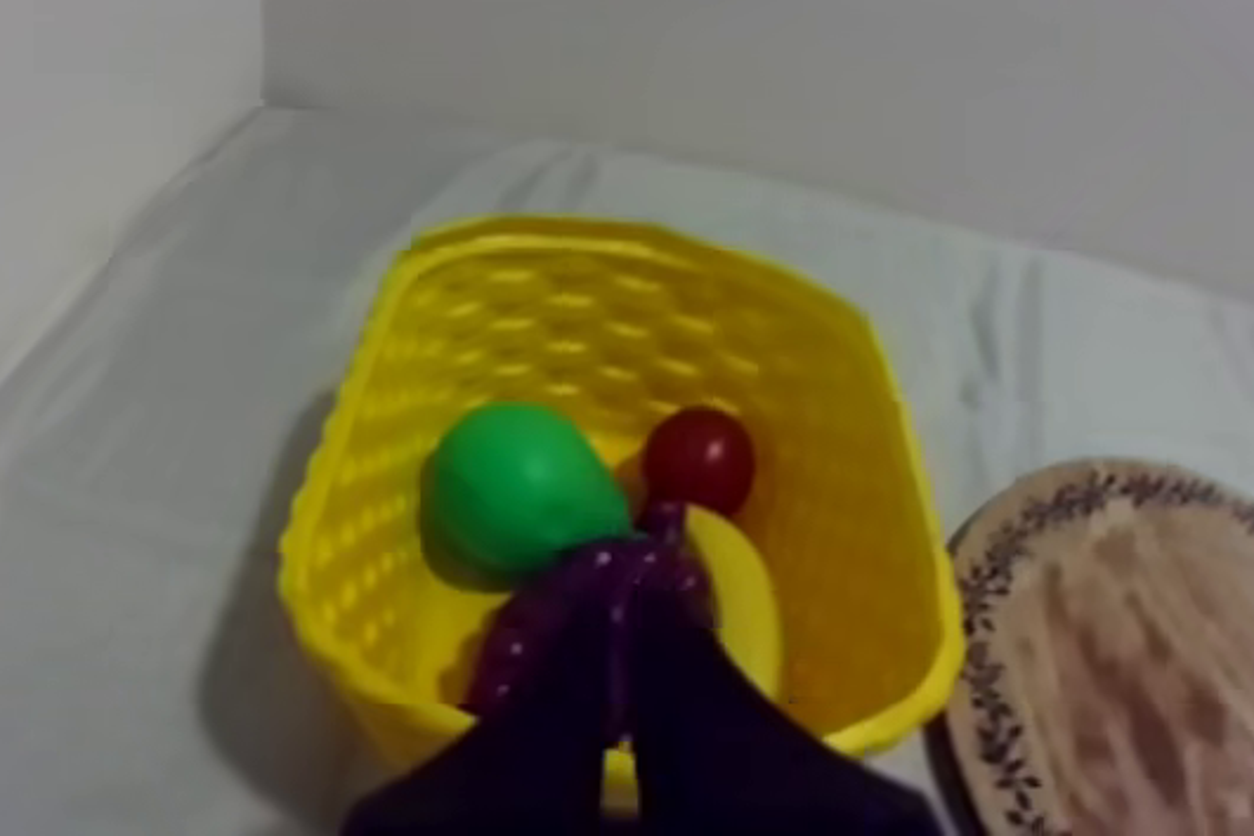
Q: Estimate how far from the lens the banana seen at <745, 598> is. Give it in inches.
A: Its depth is about 12.8 in.
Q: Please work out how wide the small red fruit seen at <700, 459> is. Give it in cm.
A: Looks like 4.8 cm.
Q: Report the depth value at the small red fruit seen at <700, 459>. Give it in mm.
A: 378 mm or so.
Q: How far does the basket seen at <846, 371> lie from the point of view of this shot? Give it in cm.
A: Depth: 34.3 cm.
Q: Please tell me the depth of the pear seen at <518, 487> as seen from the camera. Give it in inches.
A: Approximately 13.0 in.
